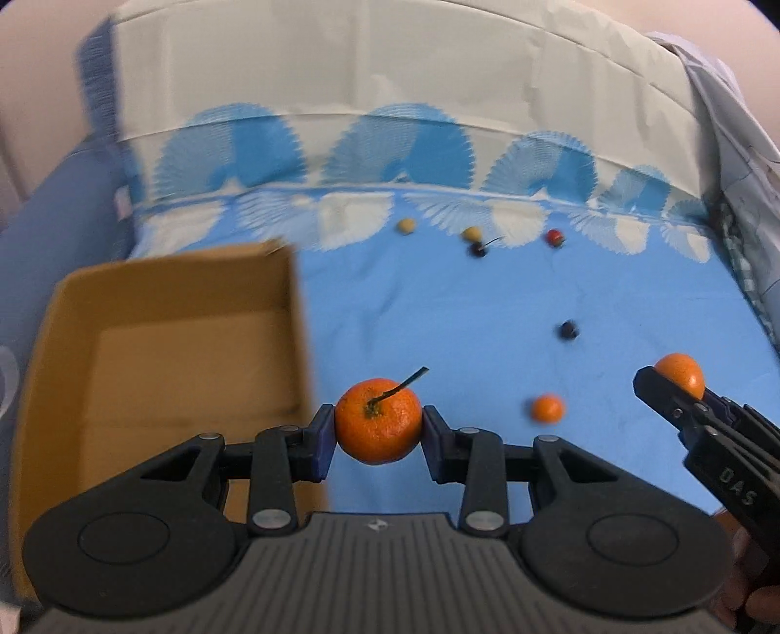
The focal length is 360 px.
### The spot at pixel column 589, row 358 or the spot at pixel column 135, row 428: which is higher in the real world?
the spot at pixel column 135, row 428

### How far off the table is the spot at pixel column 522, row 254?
0.0 cm

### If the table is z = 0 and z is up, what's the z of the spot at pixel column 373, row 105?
15.7 cm

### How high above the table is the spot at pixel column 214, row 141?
12.0 cm

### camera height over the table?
37.6 cm

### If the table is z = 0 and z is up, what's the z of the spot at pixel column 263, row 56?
24.7 cm

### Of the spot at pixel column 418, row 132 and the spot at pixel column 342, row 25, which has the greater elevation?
the spot at pixel column 342, row 25

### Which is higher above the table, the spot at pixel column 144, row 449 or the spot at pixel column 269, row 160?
the spot at pixel column 269, row 160

